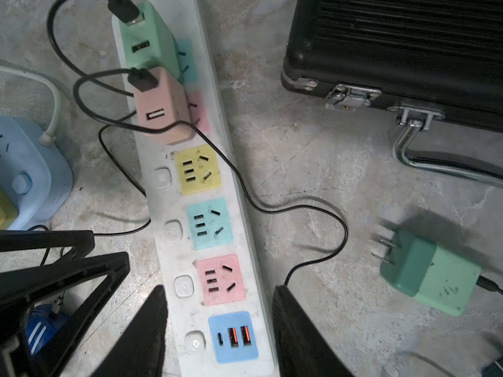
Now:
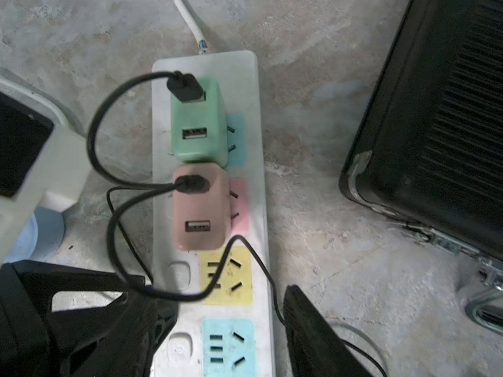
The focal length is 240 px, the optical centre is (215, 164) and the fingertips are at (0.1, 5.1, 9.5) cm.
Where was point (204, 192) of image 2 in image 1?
[154, 86]
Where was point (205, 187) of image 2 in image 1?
[155, 84]
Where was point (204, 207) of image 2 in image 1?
[157, 99]
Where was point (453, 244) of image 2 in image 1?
[362, 92]
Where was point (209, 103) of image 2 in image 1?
[147, 20]
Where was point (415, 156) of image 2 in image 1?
[313, 23]
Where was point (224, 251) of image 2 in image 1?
[194, 152]
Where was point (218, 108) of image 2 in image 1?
[156, 24]
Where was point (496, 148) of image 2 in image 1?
[378, 1]
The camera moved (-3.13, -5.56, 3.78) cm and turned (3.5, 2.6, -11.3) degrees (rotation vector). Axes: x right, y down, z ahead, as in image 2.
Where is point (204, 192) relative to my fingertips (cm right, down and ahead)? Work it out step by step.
Same point in image 1: (154, 86)
Lens distortion: small, but non-square pixels can throw off triangulation
Depth by eye ≈ 11.6 cm
Right of the camera = (x - centre x) * depth / focal length = (204 - 215) * 11.6 / 240 = -0.5 cm
Down from the camera = (y - centre y) * depth / focal length = (192 - 164) * 11.6 / 240 = 1.4 cm
From the fingertips = (right, down, depth) - fingertips = (-0.5, 1.4, 11.6) - (0.1, 5.1, 9.5) = (-0.6, -3.7, 2.1) cm
Would the fingertips close on that exact spot? no
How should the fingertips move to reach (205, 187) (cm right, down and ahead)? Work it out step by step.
Same point in image 1: (155, 84)
Lens distortion: small, but non-square pixels can throw off triangulation
Depth by eye ≈ 11.5 cm
Right of the camera = (x - centre x) * depth / focal length = (205 - 215) * 11.5 / 240 = -0.5 cm
Down from the camera = (y - centre y) * depth / focal length = (187 - 164) * 11.5 / 240 = 1.1 cm
From the fingertips = (right, down, depth) - fingertips = (-0.5, 1.1, 11.5) - (0.1, 5.1, 9.5) = (-0.6, -4.0, 2.0) cm
Would the fingertips close on that exact spot? no
